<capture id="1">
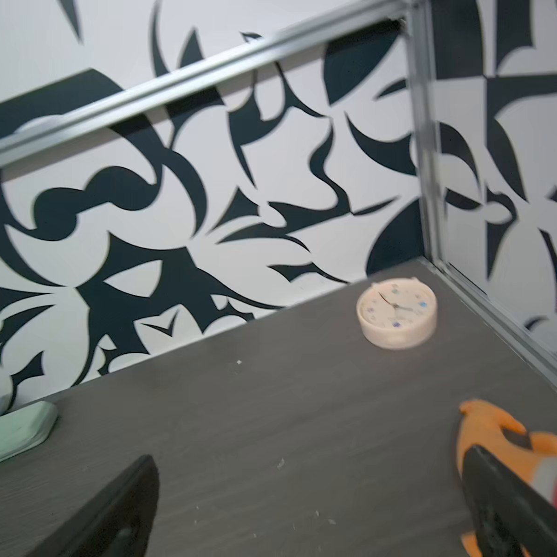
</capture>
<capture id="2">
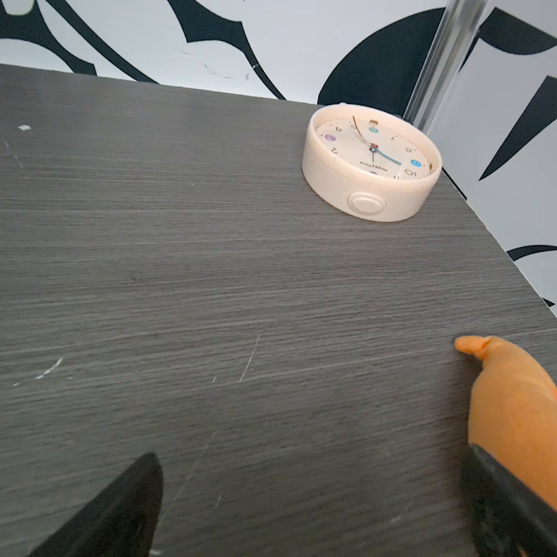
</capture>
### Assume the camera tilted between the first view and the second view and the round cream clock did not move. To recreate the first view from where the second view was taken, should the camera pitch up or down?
Up.

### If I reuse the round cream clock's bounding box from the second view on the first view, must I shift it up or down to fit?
Down.

